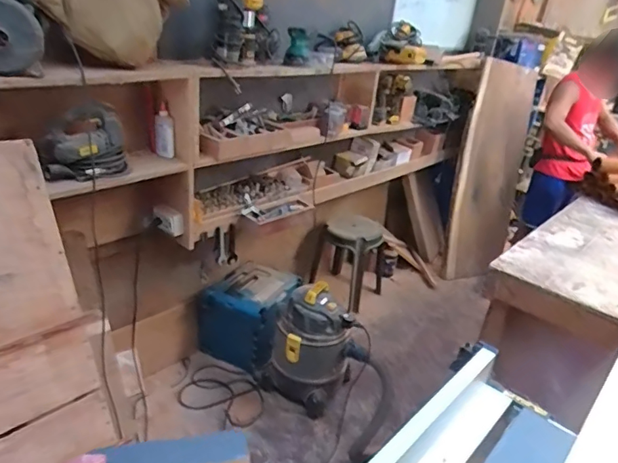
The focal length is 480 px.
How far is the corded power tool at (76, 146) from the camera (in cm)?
127.4
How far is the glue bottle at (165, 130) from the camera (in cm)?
147.7
